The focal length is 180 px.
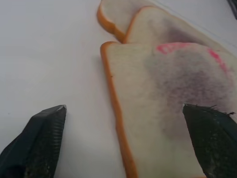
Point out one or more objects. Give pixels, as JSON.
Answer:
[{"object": "bread slice", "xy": [177, 120]}]

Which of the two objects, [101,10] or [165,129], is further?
[101,10]

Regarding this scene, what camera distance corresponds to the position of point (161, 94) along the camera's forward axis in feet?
0.390

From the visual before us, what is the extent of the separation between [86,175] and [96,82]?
66mm

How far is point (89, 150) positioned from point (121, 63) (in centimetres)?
6.0

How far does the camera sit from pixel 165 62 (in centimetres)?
13.4

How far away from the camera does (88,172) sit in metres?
0.092

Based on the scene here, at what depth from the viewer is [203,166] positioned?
80 millimetres

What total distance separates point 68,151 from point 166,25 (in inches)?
5.82

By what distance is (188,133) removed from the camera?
0.361 feet

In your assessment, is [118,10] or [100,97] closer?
[100,97]

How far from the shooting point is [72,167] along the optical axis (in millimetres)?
90

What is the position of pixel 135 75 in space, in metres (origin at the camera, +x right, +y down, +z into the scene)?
(0.011, -0.009, 0.120)

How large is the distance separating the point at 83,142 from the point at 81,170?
0.051ft

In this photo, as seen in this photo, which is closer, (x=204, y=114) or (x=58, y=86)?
(x=204, y=114)

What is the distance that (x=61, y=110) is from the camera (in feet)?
0.312

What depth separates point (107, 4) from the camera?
18.4cm

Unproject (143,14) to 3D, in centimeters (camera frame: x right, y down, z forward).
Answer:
(2.4, -7.2, 17.3)
